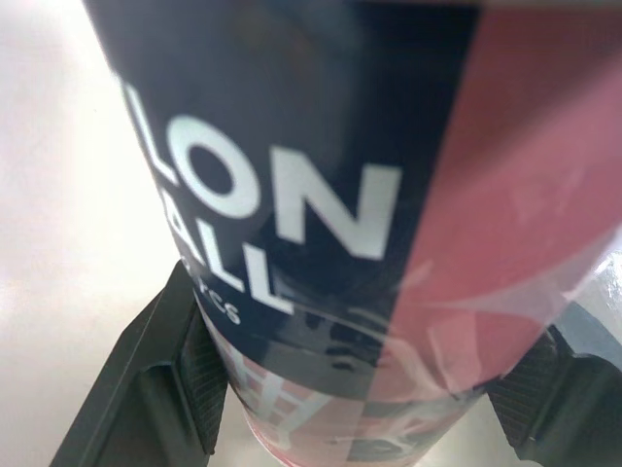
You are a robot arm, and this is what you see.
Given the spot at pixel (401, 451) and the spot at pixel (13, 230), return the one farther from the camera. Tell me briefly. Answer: The spot at pixel (13, 230) is further away.
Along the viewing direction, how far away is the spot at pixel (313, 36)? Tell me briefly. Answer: About 0.032 m.
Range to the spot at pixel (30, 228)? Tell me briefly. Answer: That's 0.123 m.
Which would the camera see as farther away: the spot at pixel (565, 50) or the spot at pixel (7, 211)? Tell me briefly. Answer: Probably the spot at pixel (7, 211).
